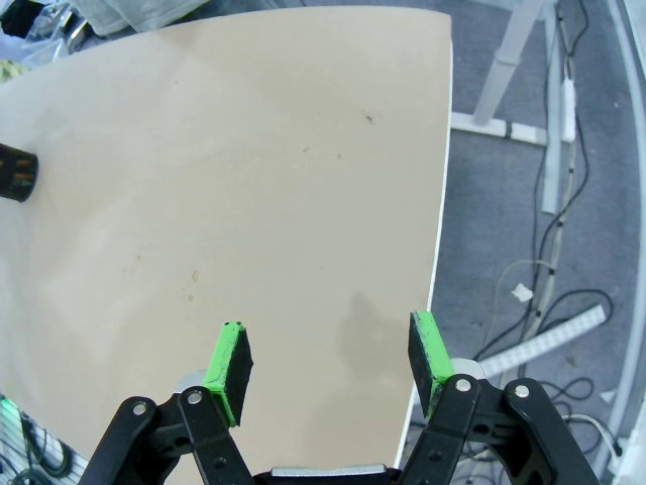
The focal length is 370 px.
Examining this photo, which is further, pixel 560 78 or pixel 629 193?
pixel 560 78

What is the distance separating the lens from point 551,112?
111.2 cm

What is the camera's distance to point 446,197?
1.173 metres

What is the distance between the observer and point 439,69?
315 mm

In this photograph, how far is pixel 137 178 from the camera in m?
0.378

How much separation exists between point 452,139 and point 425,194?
1.004m

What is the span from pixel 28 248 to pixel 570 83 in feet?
5.516

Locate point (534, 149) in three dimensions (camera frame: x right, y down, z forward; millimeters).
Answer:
(752, -359, 1121)

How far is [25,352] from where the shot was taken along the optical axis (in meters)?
0.409

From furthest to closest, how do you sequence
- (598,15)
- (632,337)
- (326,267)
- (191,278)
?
(598,15), (632,337), (191,278), (326,267)

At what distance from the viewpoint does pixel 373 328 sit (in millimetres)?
311

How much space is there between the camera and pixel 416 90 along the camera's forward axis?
318 millimetres

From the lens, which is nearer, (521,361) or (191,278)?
(191,278)

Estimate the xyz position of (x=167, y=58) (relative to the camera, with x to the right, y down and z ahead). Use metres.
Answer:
(-0.197, -0.241, 0.387)

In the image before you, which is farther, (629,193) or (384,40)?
(629,193)

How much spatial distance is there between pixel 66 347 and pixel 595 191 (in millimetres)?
1521

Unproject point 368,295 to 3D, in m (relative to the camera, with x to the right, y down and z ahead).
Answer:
(0.039, 0.040, 0.314)

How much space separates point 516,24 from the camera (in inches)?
23.13

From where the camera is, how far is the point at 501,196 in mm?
1135

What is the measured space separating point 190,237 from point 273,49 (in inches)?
8.71

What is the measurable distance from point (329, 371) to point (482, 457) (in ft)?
3.378

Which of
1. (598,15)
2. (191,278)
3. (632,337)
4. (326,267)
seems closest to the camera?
(326,267)

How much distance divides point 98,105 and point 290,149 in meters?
0.303
